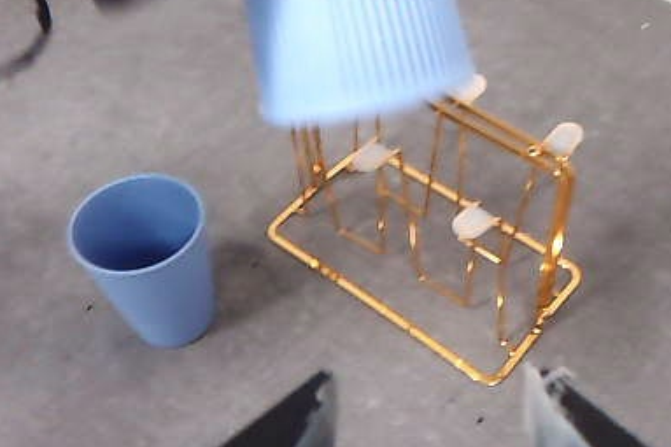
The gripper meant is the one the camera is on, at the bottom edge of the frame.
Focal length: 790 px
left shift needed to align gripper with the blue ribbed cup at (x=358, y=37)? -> yep
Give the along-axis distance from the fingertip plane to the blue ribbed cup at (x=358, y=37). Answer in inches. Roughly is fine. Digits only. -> 6
